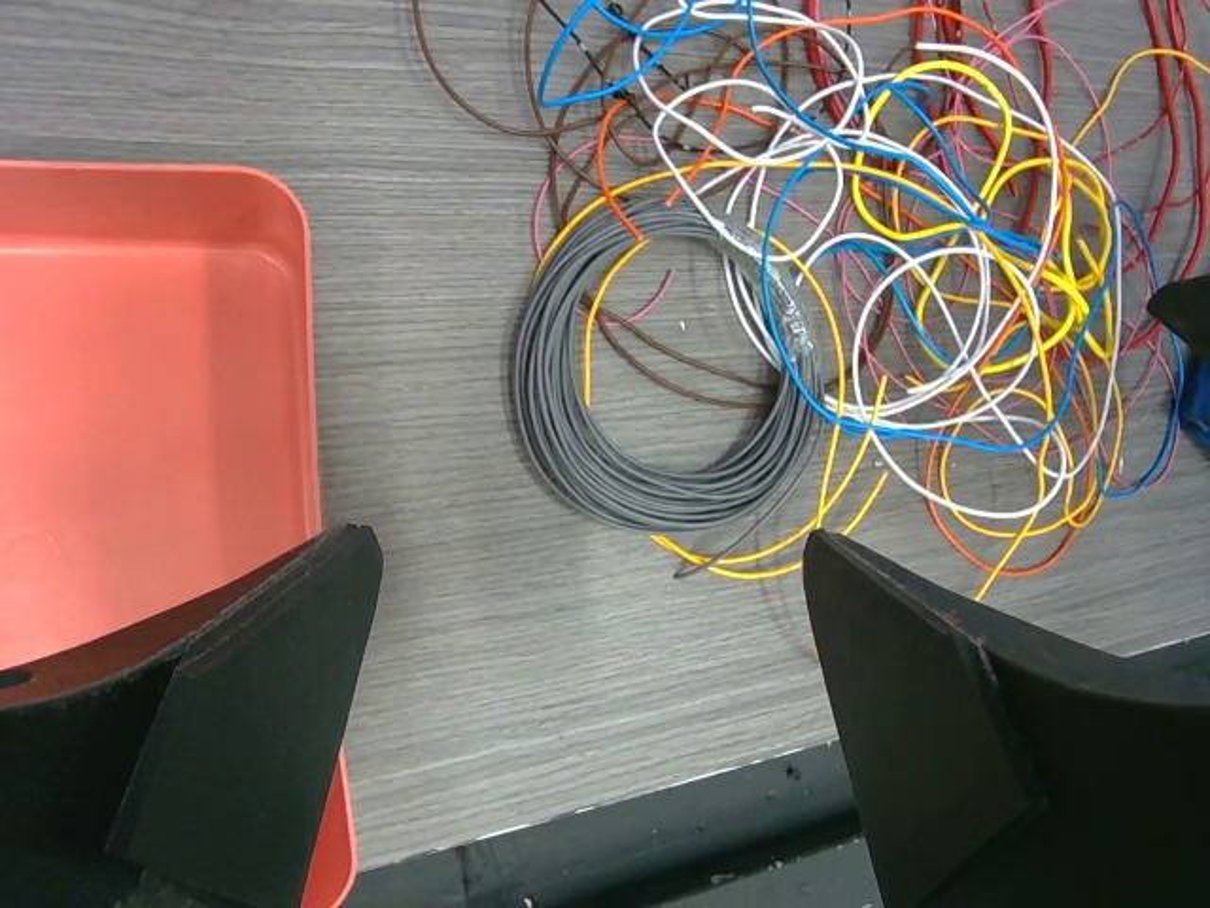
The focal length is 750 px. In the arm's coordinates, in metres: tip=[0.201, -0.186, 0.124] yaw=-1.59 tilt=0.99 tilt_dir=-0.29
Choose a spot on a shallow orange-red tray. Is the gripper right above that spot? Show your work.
Shallow orange-red tray: pixel (161, 458)
Where the gripper would land: (473, 530)
Offset right in the picture: about -0.093 m
Offset up in the picture: about 0.023 m
Picture right, in the arm's axes = (cos(yaw), sin(yaw)) = (cos(-1.59), sin(-1.59)) = (-0.019, -1.000)
Picture up, in the arm's axes = (-sin(yaw), cos(yaw)) = (1.000, -0.019)
Move = offset right * picture right + offset up * picture up = -0.093 * (-0.019, -1.000) + 0.023 * (1.000, -0.019) = (0.025, 0.093) m
Target = tip + move = (0.201, -0.186) + (0.025, 0.093) = (0.226, -0.093) m
Length of the move = sqrt(0.025^2 + 0.093^2) = 0.096 m
Lined up (within 0.02 m)? 0.096 >= 0.02, so no
